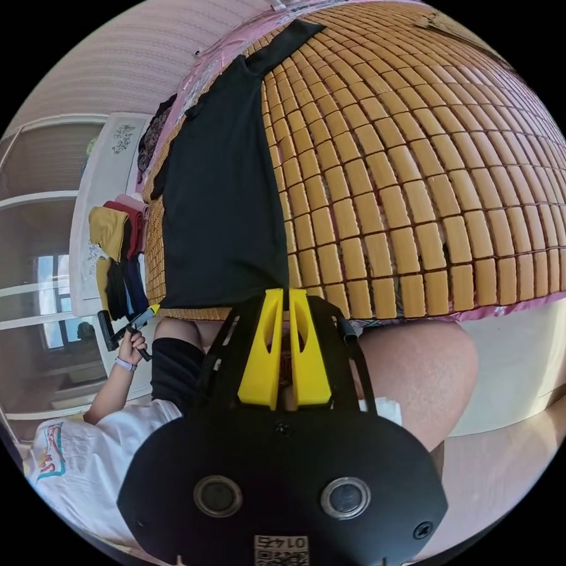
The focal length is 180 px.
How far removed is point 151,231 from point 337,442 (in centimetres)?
92.5

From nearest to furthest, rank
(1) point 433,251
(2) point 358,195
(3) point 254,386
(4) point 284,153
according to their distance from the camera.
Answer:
(3) point 254,386, (1) point 433,251, (2) point 358,195, (4) point 284,153

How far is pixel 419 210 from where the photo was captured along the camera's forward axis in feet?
0.41

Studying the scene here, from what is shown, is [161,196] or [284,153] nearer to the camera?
[284,153]

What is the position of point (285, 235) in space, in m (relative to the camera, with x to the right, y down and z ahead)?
(0.003, -0.060, 0.217)

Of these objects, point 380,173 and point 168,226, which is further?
point 168,226

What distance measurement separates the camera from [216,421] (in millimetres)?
43

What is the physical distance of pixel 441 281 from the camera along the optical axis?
120 millimetres

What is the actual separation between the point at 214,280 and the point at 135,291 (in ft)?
2.67

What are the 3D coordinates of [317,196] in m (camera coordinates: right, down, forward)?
(0.040, -0.100, 0.190)

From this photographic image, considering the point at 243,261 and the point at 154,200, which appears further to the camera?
the point at 154,200

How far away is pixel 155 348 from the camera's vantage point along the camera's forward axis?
1.554 feet

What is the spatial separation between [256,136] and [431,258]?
308 mm

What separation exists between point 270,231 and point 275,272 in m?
0.06

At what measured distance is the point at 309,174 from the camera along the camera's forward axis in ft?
0.63

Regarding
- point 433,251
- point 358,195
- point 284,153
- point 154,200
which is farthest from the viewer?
point 154,200

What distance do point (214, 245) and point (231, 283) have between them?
8.2cm

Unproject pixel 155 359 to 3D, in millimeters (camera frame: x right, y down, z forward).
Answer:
(-412, 240, 449)

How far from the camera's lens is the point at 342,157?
0.17 m

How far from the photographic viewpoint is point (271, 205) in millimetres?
230

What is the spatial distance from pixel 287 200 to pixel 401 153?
0.477ft

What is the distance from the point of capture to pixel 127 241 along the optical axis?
678 mm

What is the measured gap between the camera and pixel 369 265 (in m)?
0.16
